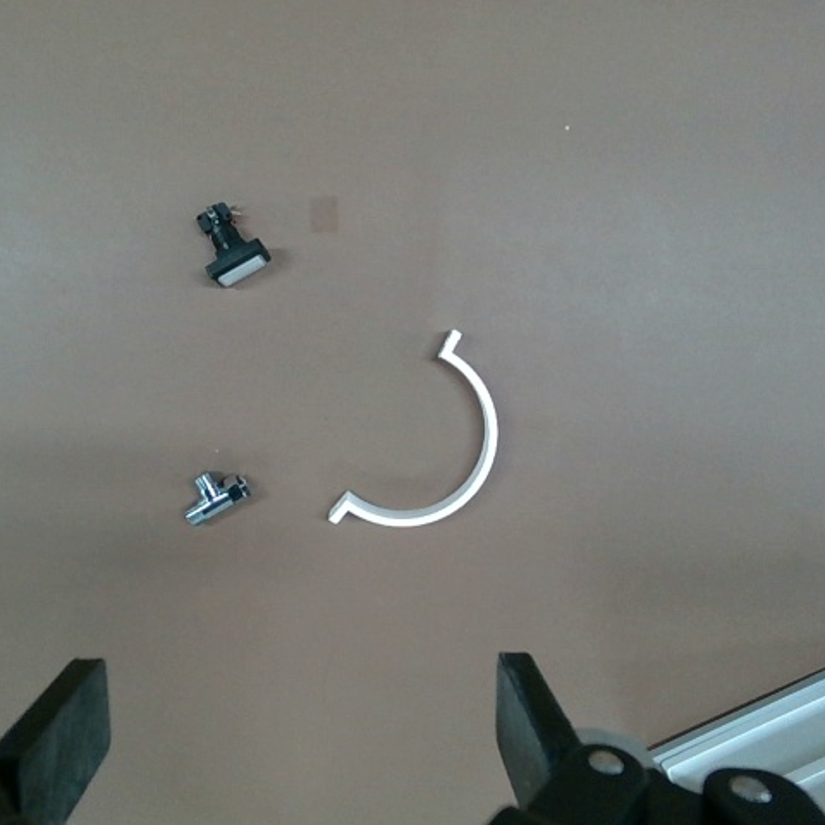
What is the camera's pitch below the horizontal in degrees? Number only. 83
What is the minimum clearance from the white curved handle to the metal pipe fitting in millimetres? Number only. 70
